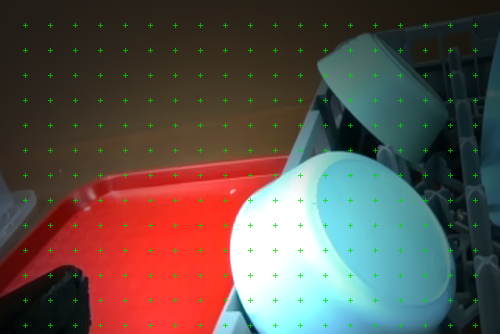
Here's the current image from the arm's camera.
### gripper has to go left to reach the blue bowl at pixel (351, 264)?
no

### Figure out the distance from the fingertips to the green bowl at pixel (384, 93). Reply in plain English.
roughly 273 mm

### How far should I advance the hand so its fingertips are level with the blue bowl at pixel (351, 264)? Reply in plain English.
About 92 mm.

